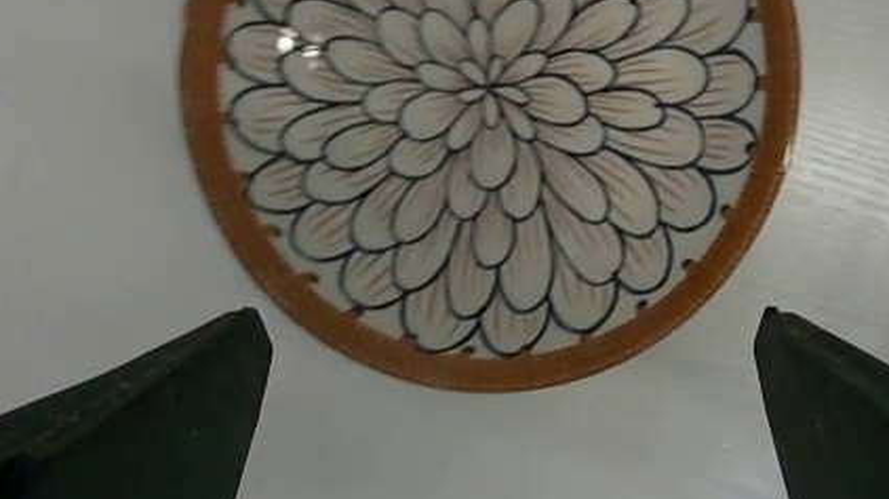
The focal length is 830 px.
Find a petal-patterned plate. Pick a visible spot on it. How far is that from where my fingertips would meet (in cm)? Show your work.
Where the fingertips would meet: at (507, 329), depth ≈ 14.9 cm
Petal-patterned plate: at (491, 55), depth ≈ 29.1 cm
Forward = object depth - fingertip depth = 29.1 - 14.9 = 14.2 cm
Right of the fingertips ≈ -1.2 cm
Down from the fingertips ≈ -7.8 cm
Straight-line distance = √(forward² + right² + down²) = √(14.2² + (-1.2)² + (-7.8)²) = 16.2 cm
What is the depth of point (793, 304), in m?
0.290
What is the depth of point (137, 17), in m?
0.318
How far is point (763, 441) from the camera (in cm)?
29.8
